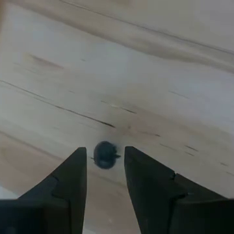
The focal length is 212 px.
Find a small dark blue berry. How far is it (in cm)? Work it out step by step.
Pixel: (104, 154)
Opposite edges: (98, 165), (113, 144)
Size in the image = √((113 - 98)² + (165 - 144)²) = 26 px
Physical size ≈ 1.5 cm
Distance from the camera = focal length · physical size / size in the image = 212 · 1.5 / 26 = 12.2 cm
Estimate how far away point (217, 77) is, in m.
0.112
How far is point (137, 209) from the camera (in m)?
0.086
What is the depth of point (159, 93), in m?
0.118
